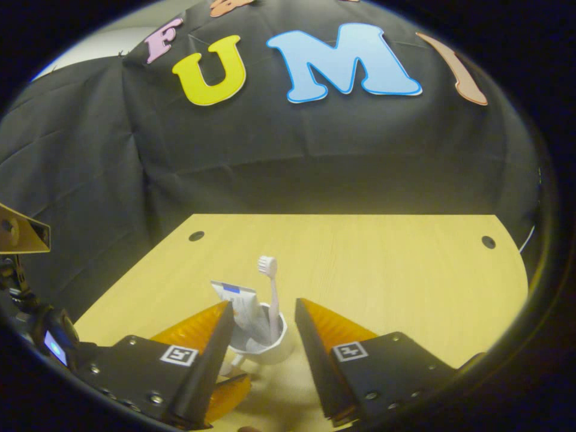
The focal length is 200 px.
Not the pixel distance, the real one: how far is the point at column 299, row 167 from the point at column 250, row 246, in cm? 29
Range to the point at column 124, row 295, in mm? 316
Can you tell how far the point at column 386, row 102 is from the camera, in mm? 349
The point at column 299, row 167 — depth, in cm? 56
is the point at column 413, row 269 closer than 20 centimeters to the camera No.
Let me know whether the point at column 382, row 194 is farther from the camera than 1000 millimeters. No.
